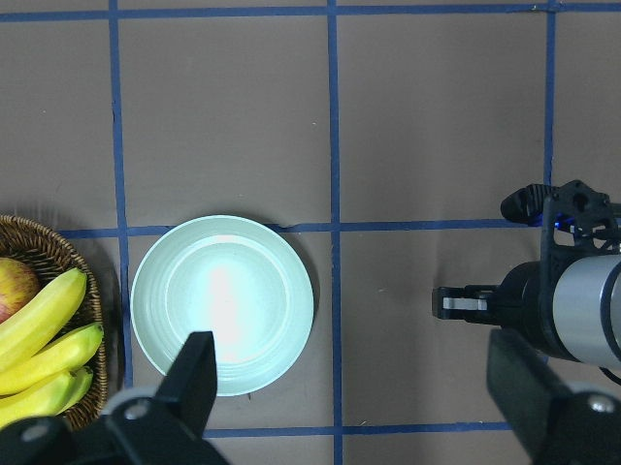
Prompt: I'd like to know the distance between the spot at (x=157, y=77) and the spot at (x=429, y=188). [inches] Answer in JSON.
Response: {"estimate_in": 12.7}

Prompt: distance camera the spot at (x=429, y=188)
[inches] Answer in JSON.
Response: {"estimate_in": 20.0}

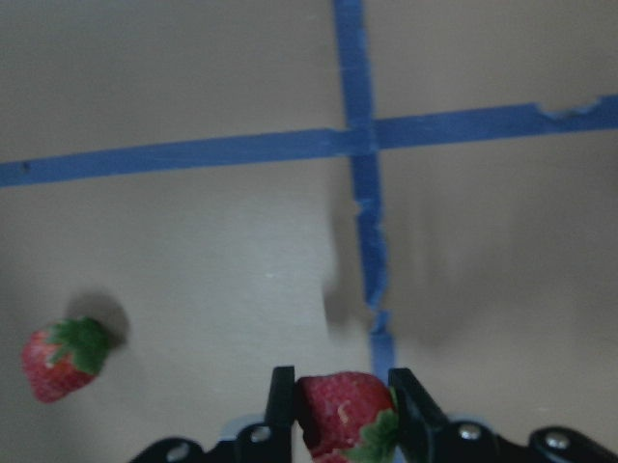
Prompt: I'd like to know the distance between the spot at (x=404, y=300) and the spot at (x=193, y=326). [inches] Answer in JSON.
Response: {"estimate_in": 3.4}

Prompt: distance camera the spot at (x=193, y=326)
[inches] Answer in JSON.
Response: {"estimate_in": 7.4}

